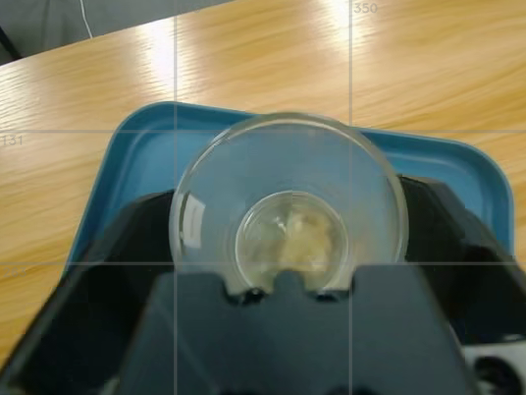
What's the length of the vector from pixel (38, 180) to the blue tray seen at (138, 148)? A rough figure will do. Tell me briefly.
Estimated: 7 cm.
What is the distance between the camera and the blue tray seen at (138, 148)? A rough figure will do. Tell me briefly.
Close to 20 cm.
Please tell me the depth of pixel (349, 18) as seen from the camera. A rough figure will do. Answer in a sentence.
It's 21 cm away.
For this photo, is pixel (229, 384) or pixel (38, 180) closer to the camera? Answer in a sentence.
I'd say pixel (229, 384).
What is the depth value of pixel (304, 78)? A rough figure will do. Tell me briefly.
Estimated at 20 cm.
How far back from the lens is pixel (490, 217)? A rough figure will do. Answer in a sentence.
It's about 16 cm away.
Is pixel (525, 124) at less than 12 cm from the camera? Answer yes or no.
No.
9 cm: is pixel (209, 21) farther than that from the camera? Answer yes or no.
Yes.
